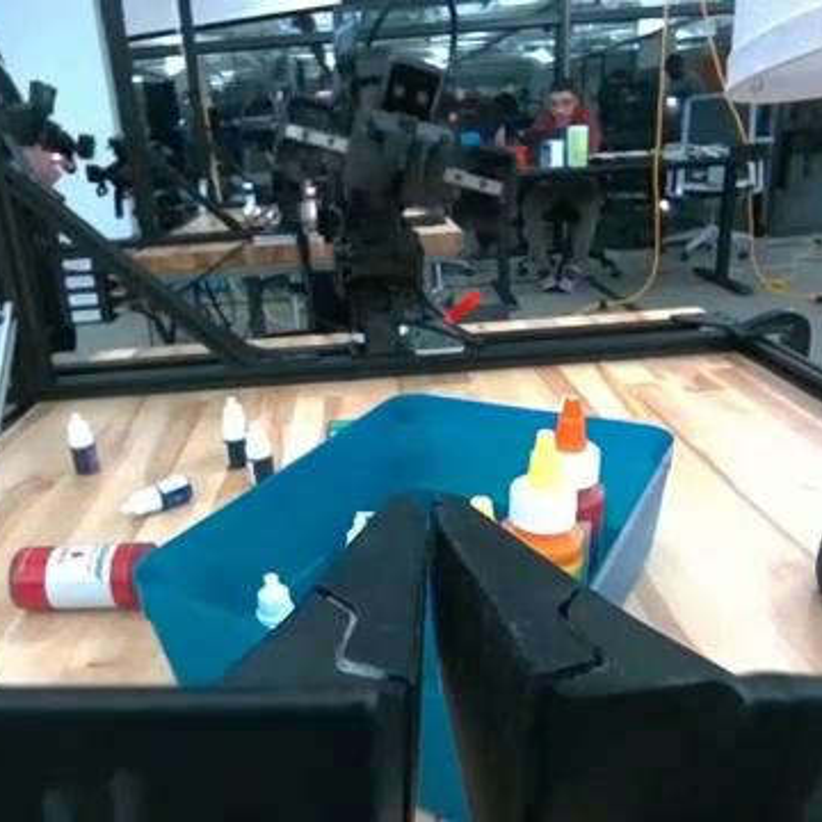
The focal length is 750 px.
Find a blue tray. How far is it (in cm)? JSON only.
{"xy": [432, 444], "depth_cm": 52.2}
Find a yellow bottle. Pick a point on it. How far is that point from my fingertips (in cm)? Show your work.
Where the fingertips would meet: pixel (440, 534), depth ≈ 10.9 cm
Yellow bottle: pixel (540, 524), depth ≈ 29.9 cm
Ahead = object depth - fingertip depth = 29.9 - 10.9 = 19.0 cm
Right of the fingertips ≈ 5.9 cm
Down from the fingertips ≈ 2.8 cm
Straight-line distance = sqrt(ahead^2 + right^2 + down^2) = sqrt(19.0^2 + 5.9^2 + 2.8^2) = 20.1 cm
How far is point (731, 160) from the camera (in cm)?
375.2
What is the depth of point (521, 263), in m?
3.908
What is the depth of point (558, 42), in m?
3.846
